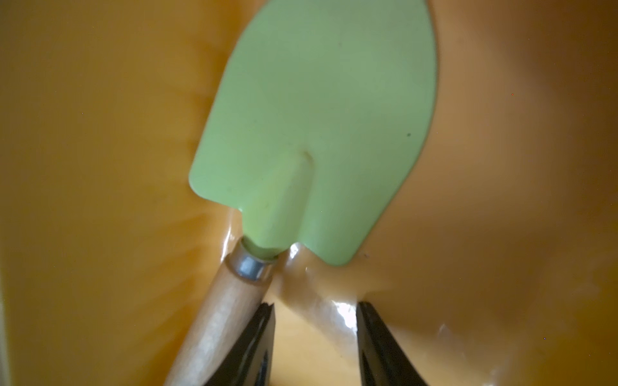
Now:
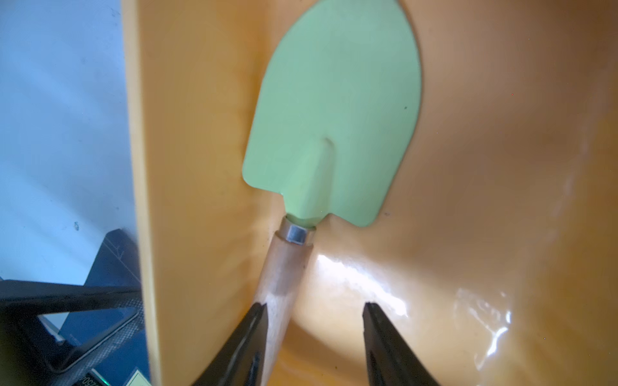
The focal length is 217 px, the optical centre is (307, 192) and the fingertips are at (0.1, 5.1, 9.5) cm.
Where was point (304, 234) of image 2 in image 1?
[261, 268]
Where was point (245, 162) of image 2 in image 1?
[195, 164]
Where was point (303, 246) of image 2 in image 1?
[257, 282]
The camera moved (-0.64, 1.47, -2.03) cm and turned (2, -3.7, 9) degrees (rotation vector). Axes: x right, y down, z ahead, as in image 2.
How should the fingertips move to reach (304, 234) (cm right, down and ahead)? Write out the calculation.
Same point in image 1: (261, 268)
Lens distortion: small
Without the rotation = (261, 268) rotated by (-2, 3.7, -9) degrees = (288, 281)
Parallax in y = 281 - 234 = 47 px
Pixels from centre = 281 - 192 = 89 px
Depth = (focal length × move down - pixels from centre × move ahead) / parallax = (217 × 1.47 - 89 × (-2.03)) / 47 = (318.99 - (-180.67)) / 47 = 499.66 / 47 = 10.6 cm
Right of the camera ≈ -0.1 cm
Down from the camera ≈ 1.9 cm
From the fingertips = (right, down, depth) - fingertips = (-0.1, 1.9, 10.6) - (0.1, 5.1, 9.5) = (-0.2, -3.2, 1.1) cm
Between the fingers? no
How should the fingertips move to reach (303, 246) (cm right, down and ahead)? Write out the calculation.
Same point in image 1: (257, 282)
Lens distortion: small
Without the rotation = (257, 282) rotated by (-2, 3.7, -9) degrees = (286, 296)
Parallax in y = 296 - 246 = 50 px
Pixels from centre = 296 - 192 = 104 px
Depth = (focal length × move down - pixels from centre × move ahead) / parallax = (217 × 1.47 - 104 × (-2.03)) / 50 = (318.99 - (-211.12)) / 50 = 530.11 / 50 = 10.6 cm
Right of the camera = (x - centre x) × depth / focal length = (303 - 307) × 10.6 / 217 = -0.2 cm
Down from the camera = (y - centre y) × depth / focal length = (246 - 192) × 10.6 / 217 = 2.6 cm
From the fingertips = (right, down, depth) - fingertips = (-0.2, 2.6, 10.6) - (0.1, 5.1, 9.5) = (-0.3, -2.5, 1.1) cm
Between the fingers? no
